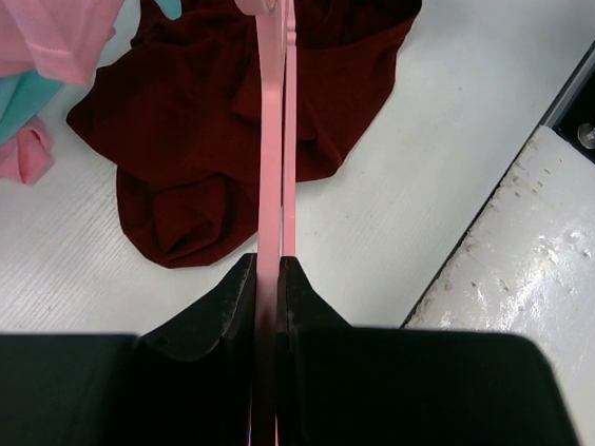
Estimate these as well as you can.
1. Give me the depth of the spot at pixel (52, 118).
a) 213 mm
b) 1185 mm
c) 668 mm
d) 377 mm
d
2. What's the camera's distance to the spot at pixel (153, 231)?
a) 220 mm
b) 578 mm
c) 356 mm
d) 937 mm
c
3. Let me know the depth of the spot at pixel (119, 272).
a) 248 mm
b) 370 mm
b
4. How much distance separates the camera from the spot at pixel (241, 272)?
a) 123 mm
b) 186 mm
a
